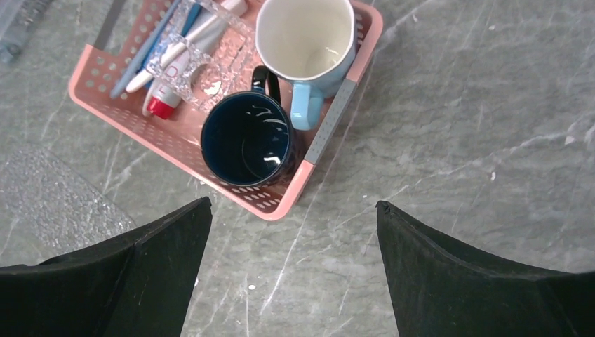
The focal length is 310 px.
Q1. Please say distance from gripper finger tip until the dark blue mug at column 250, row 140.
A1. roughly 21.2 centimeters

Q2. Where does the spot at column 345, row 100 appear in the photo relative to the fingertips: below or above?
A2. above

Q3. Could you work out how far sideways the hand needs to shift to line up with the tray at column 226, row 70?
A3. left 9.1 centimeters

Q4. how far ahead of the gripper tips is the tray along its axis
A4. roughly 25.3 centimeters

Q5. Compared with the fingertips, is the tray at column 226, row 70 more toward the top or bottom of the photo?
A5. top

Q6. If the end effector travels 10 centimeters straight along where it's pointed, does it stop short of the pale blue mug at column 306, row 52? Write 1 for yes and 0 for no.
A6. 1

